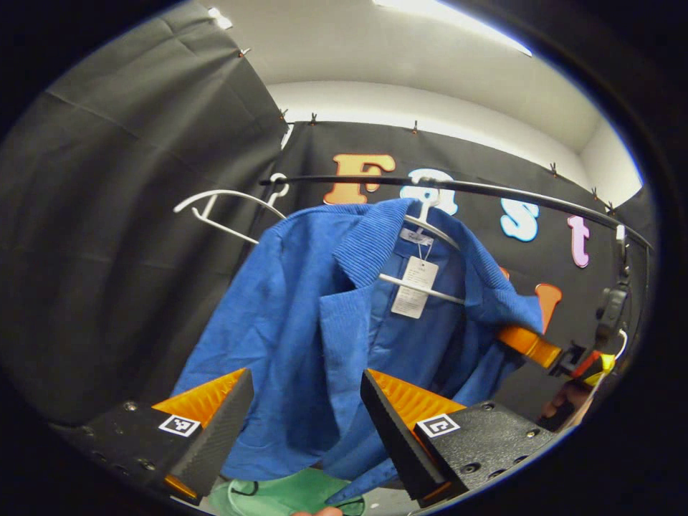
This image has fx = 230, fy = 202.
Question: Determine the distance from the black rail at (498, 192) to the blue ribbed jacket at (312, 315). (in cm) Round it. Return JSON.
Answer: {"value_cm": 31}

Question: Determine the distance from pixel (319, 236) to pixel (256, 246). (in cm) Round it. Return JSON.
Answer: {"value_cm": 7}

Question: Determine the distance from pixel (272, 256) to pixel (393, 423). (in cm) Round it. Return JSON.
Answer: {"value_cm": 21}

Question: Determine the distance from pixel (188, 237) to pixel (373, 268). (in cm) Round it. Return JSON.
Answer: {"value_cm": 66}

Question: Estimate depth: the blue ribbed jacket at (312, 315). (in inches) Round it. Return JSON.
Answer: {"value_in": 9}

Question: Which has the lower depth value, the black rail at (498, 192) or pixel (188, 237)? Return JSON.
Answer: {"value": "black rail at (498, 192)"}

